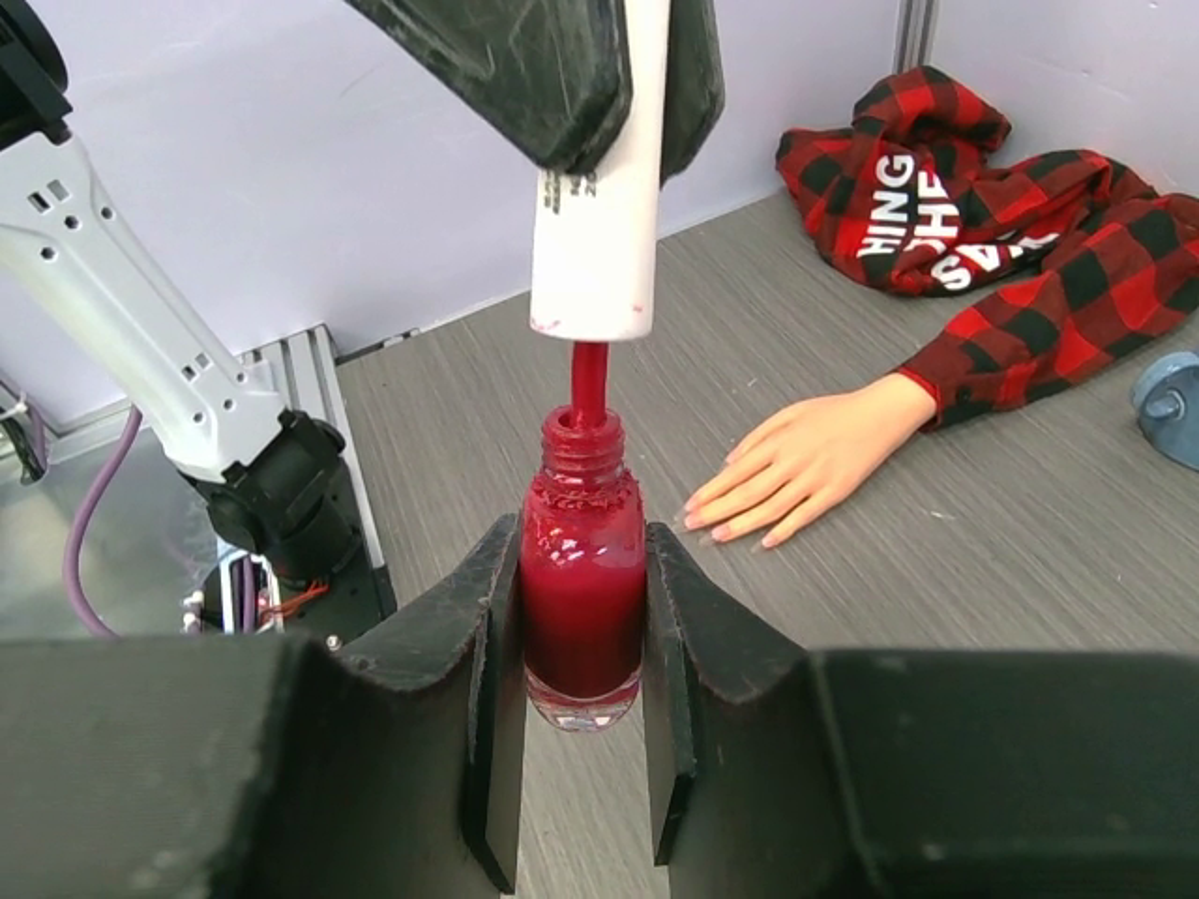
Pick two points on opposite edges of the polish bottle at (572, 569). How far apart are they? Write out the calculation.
Physical size ≈ 1.9 cm
Opposite edges: (519, 569), (645, 569)
Size in the image = 645 - 519 = 126 px
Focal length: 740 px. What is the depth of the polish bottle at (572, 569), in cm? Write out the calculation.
Depth = focal length × physical size / size in the image = 740 × 1.9 / 126 = 11.2 cm
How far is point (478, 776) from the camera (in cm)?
7.5
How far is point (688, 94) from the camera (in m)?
0.090
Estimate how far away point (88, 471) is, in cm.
68.8
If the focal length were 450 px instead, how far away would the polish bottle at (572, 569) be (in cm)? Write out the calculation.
Depth = focal length × physical size / size in the image = 450 × 1.9 / 126 = 6.8 cm
